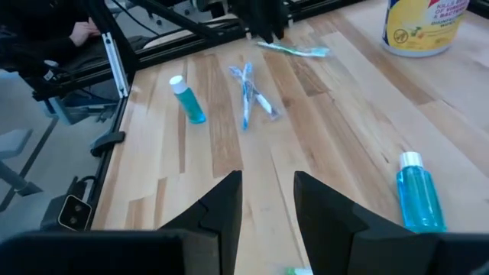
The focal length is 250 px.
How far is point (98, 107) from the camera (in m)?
1.40
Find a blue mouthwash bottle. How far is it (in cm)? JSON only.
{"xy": [184, 94], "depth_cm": 40.1}
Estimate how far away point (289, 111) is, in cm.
41.2
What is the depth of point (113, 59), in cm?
57.4
